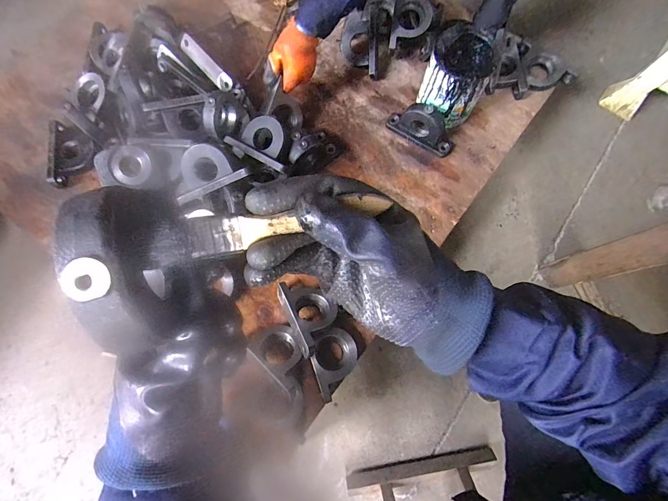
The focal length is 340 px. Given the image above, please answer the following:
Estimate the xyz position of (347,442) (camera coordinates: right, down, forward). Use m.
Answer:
(0.028, 0.405, 0.722)

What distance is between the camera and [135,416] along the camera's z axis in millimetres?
210

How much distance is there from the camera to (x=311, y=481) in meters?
0.686

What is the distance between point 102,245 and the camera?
0.156 metres

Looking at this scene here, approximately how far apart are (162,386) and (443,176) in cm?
68.5

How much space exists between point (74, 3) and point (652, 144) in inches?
59.84

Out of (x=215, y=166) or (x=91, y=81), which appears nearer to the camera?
(x=215, y=166)

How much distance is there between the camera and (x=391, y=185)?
2.457 ft

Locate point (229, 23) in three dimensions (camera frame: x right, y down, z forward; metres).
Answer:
(-0.250, -0.545, 0.820)

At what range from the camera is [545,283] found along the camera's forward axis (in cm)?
79.5

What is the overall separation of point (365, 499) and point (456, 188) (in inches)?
26.23

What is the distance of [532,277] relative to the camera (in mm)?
799

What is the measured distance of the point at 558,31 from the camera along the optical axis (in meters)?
0.957

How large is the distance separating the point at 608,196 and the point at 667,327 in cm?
35.4

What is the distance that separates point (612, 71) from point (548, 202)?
408 mm

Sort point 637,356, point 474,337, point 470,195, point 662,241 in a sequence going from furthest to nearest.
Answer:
point 470,195 → point 662,241 → point 637,356 → point 474,337

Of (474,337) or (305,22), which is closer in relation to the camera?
(474,337)

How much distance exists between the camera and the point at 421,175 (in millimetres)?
753

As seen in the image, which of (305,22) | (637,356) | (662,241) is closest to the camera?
(637,356)

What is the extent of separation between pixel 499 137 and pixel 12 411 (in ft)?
3.967

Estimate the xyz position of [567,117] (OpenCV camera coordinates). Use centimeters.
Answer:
(59.9, -34.0, 87.7)

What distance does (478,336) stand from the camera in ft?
0.686

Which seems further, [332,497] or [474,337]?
[332,497]
